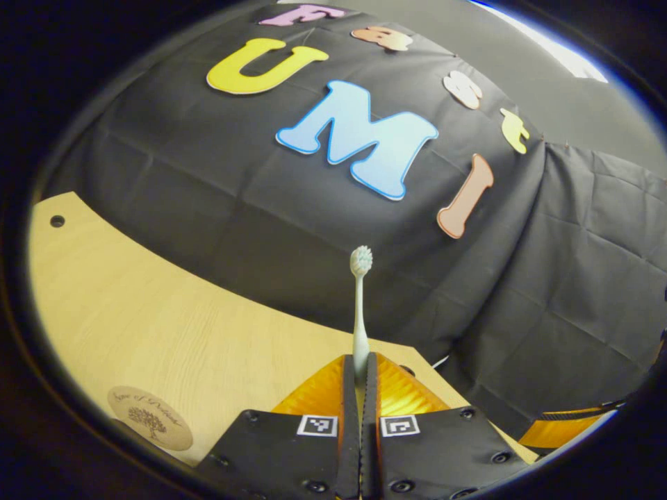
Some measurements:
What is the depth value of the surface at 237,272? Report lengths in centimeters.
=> 55.4 cm or so.
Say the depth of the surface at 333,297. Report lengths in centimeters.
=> About 63.0 cm.
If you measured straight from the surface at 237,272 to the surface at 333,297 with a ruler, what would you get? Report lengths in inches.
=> About 11.2 in.
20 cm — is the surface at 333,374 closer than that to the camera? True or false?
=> True.
